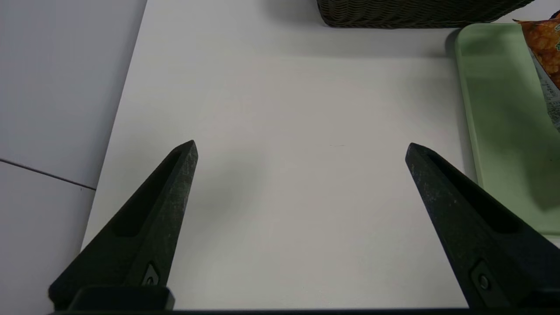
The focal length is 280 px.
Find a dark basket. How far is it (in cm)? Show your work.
Position in the image: (344, 13)
Edges: (320, 14), (505, 14)
Size in the image = 505 - 320 = 185 px
True size ~ 22.8 cm
Depth = focal length * true size / size in the image = 280 * 22.8 / 185 = 34.5 cm
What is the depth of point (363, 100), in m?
0.348
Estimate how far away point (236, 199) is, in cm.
31.3
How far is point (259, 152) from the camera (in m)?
0.331
